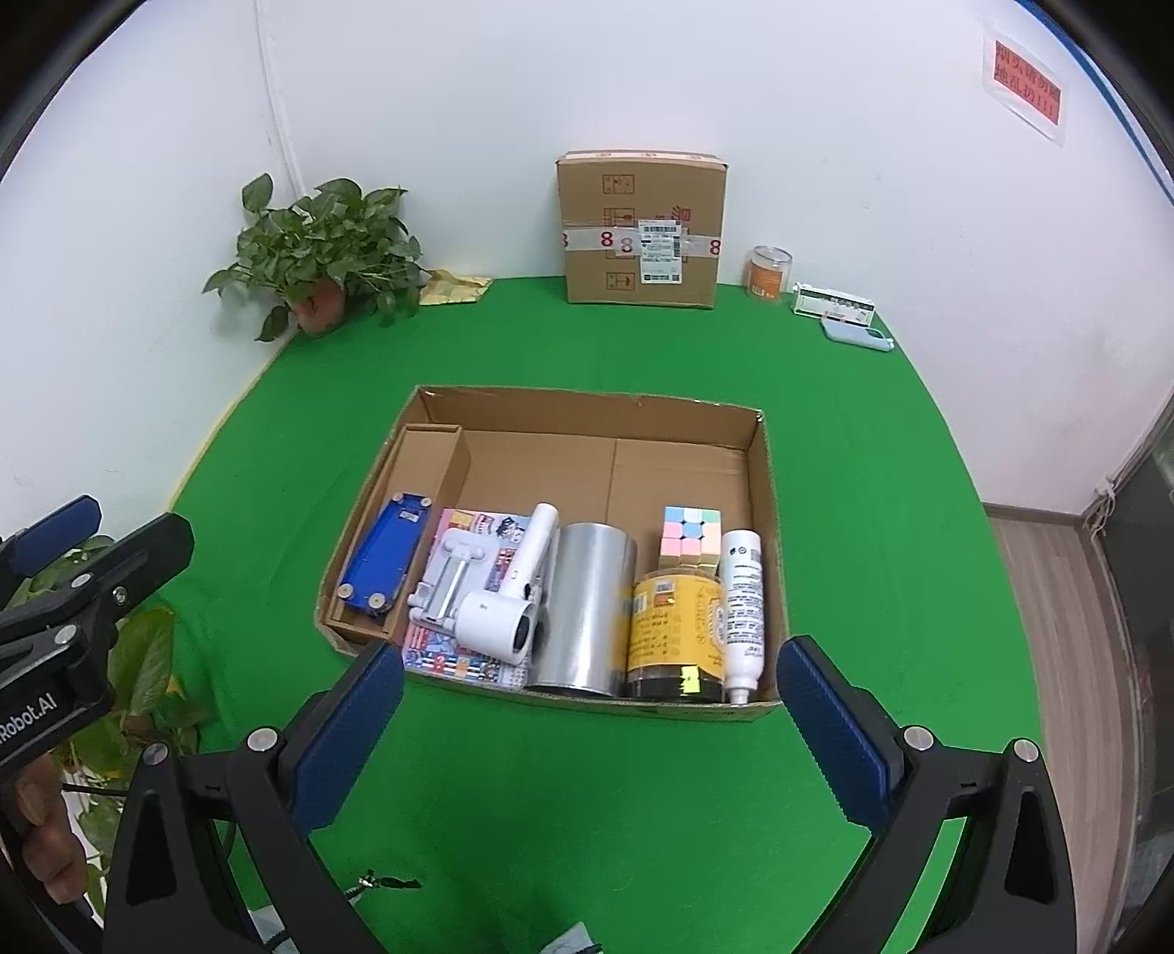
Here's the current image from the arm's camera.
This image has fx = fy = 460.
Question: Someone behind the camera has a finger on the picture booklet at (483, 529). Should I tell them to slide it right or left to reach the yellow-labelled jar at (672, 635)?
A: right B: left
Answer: A: right

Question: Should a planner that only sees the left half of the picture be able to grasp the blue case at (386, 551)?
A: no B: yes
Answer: B: yes

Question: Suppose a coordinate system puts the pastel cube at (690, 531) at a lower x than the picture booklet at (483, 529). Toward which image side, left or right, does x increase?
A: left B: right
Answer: A: left

